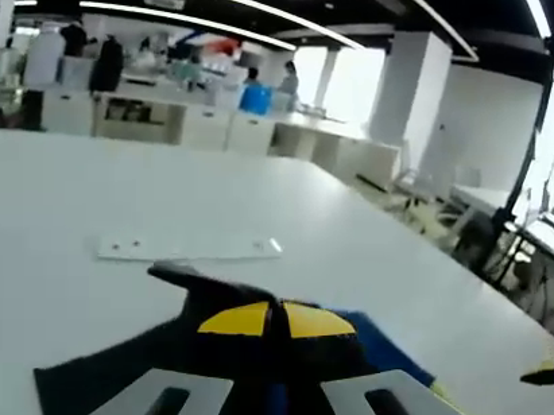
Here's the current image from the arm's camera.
depth check: pixel (314,73) vs pixel (452,395), which is farther
[A] pixel (314,73) [B] pixel (452,395)
Answer: [A]
depth check: pixel (468,177) vs pixel (355,64), which is farther
[A] pixel (355,64) [B] pixel (468,177)
Answer: [A]
depth check: pixel (318,42) vs pixel (178,6), which is farther
[A] pixel (178,6) [B] pixel (318,42)
Answer: [B]
How far does pixel (271,131) lie from the point of view of this shot?
[A] 9.90 meters [B] 2.46 meters [C] 4.94 meters [D] 19.86 meters
Answer: [B]
how far is pixel (355,64) from pixel (318,42) in real life
[A] 0.57 meters [B] 1.00 meters
Answer: [B]
